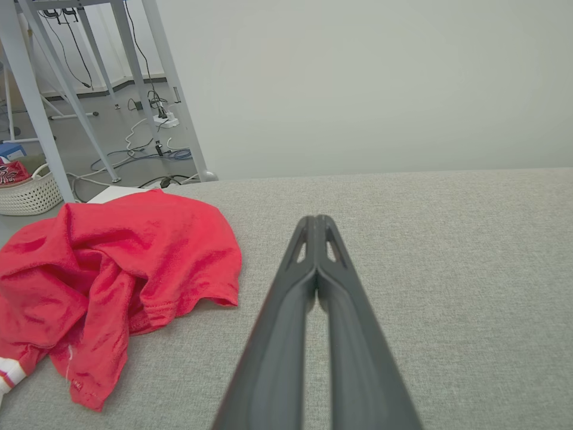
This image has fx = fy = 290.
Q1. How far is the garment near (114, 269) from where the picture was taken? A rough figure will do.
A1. Roughly 27 cm.

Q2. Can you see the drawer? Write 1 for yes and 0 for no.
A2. 0

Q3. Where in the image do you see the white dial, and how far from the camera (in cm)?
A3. This photo doesn't show any white dial.

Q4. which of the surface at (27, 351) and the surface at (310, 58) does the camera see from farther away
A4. The surface at (310, 58), by depth.

